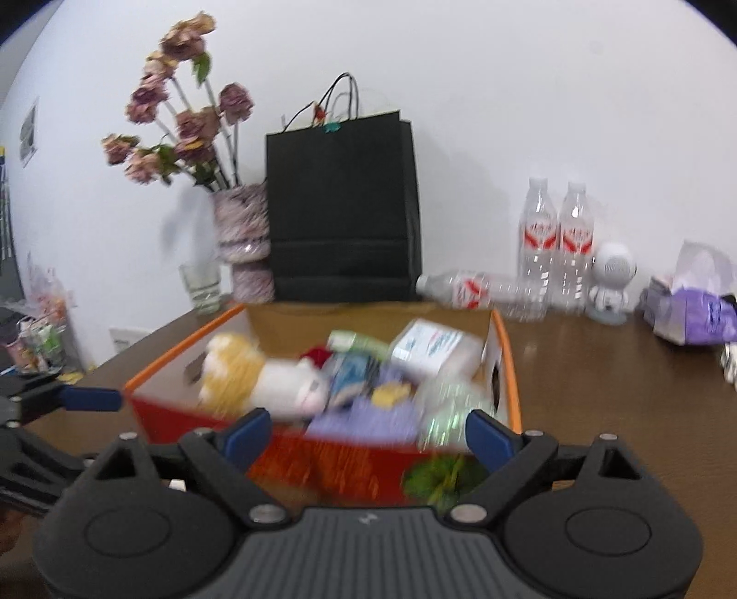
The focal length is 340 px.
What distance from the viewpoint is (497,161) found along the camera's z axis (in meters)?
0.52

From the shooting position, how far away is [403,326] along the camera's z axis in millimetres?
414

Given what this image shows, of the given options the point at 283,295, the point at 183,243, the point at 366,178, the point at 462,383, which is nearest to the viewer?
the point at 462,383

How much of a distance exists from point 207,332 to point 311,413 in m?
0.19

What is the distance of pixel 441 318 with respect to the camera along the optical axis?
398 mm

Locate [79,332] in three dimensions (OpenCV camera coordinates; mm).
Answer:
(-1488, -3, 1287)

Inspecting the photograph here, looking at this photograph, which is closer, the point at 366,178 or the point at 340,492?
the point at 340,492

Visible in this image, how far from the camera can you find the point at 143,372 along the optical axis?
288 millimetres

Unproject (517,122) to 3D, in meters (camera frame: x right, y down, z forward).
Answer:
(0.257, -0.366, 0.475)

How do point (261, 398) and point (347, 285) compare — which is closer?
point (261, 398)

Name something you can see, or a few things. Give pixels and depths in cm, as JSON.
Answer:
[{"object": "white packet", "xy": [429, 346], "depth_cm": 35.3}, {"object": "black paper bag", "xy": [343, 212], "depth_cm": 53.1}, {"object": "orange-and-red cardboard box", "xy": [152, 369], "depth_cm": 29.8}, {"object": "small green box", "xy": [355, 341], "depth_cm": 36.0}, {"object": "white figurine", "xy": [611, 286], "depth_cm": 48.3}, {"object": "yellow-and-white plush toy", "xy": [258, 378], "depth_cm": 28.5}]

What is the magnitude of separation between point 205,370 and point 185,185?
27.94 inches

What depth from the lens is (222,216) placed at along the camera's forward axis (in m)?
0.59

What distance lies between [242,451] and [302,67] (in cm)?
73.2

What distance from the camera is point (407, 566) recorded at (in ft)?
0.14

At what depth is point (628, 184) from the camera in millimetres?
444

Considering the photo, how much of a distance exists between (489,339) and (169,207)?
2.896 ft

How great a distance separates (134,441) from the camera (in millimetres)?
75
